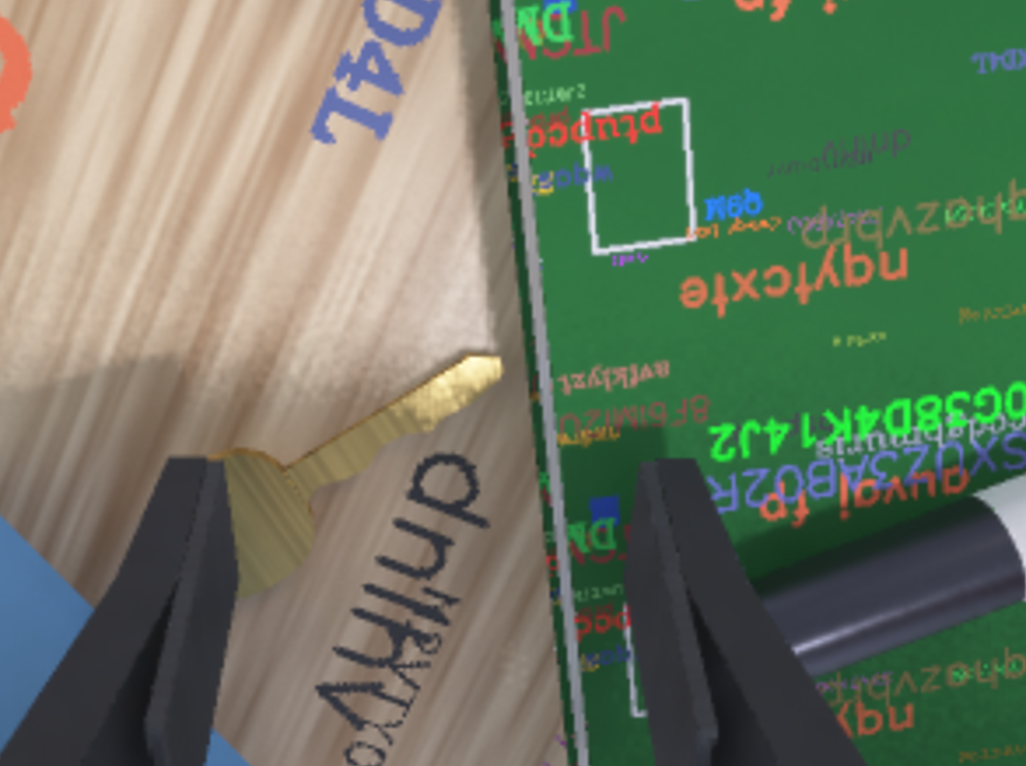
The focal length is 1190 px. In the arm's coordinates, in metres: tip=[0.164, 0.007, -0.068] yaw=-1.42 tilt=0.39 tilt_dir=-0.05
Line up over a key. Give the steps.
Key: pixel (288, 487)
Where the gripper would land: (417, 461)
Offset right in the image ≈ -0.019 m
Offset up in the image ≈ -0.003 m
Image right, in the arm's axes = (cos(yaw), sin(yaw)) = (cos(-1.42), sin(-1.42)) = (0.150, -0.989)
Image up, in the arm's axes = (-sin(yaw), cos(yaw)) = (0.989, 0.150)
Move = offset right × image right + offset up × image up = -0.019 × (0.150, -0.989) + (-0.003) × (0.989, 0.150) = (-0.006, 0.018) m
Target = tip + move = (0.164, 0.007) + (-0.006, 0.018) = (0.158, 0.025) m
Length of the move = √((-0.006)² + 0.018²) = 0.019 m
Lined up to begin with (within 0.02 m)? 0.019 < 0.02, so yes
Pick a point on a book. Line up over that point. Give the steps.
Book: pixel (954, 243)
Where the gripper would land: (417, 461)
Offset right in the image ≈ 0.064 m
Offset up in the image ≈ 0.033 m
Image right, in the arm's axes = (cos(yaw), sin(yaw)) = (cos(-1.42), sin(-1.42)) = (0.150, -0.989)
Image up, in the arm's axes = (-sin(yaw), cos(yaw)) = (0.989, 0.150)
Move = offset right × image right + offset up × image up = 0.064 × (0.150, -0.989) + 0.033 × (0.989, 0.150) = (0.042, -0.058) m
Target = tip + move = (0.164, 0.007) + (0.042, -0.058) = (0.206, -0.051) m
Length of the move = √(0.042² + (-0.058)²) = 0.072 m
Lined up to begin with (within 0.02 m)? 0.072 ≥ 0.02, so no
